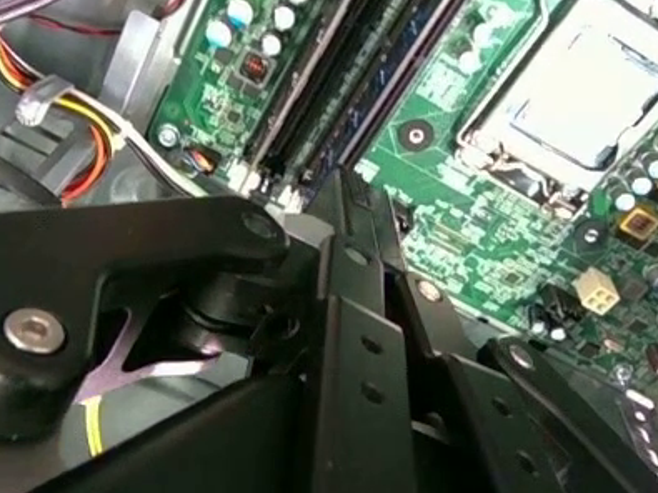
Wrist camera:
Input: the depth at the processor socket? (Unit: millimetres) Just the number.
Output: 201
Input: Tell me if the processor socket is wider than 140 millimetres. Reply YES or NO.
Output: NO.
